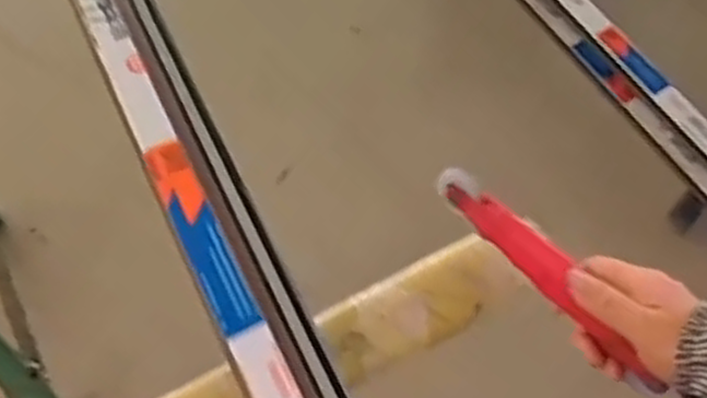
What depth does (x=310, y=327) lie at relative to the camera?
0.608 meters

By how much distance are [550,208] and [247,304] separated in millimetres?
1515

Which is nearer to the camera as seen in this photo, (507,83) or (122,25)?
(122,25)

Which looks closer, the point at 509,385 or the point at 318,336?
the point at 318,336

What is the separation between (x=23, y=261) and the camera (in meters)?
1.647

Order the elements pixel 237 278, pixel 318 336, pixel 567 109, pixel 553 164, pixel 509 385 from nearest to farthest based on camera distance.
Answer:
1. pixel 237 278
2. pixel 318 336
3. pixel 509 385
4. pixel 567 109
5. pixel 553 164

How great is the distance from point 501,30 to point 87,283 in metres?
0.987

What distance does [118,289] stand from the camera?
1.763 m

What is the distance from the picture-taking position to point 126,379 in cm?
174.3

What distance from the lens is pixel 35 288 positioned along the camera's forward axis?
65.28 inches

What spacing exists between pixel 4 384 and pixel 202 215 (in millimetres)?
792

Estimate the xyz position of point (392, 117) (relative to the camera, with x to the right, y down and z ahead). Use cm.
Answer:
(9.6, -19.7, 202.7)

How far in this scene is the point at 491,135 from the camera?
1922 millimetres

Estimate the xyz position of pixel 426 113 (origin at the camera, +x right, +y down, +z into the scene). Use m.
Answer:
(0.175, -0.205, 1.992)

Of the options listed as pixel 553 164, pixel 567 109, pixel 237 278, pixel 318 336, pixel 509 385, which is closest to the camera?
pixel 237 278

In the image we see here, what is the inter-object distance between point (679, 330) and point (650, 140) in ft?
3.855

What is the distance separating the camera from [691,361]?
43.5 centimetres

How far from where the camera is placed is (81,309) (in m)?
1.711

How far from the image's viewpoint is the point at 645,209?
1.753 meters

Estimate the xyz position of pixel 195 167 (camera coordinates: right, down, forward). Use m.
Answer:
(-0.112, -0.022, 0.611)

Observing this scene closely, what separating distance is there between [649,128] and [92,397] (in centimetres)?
119.8

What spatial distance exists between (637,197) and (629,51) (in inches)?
15.60
